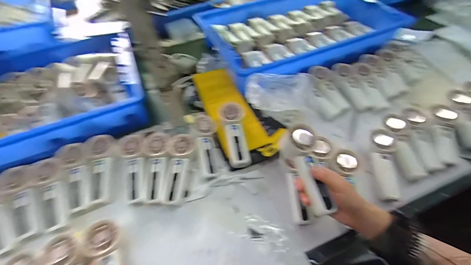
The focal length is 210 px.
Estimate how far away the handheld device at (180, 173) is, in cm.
47.0
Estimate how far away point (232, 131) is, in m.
0.464
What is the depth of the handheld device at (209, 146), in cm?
49.6
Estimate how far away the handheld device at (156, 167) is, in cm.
47.3
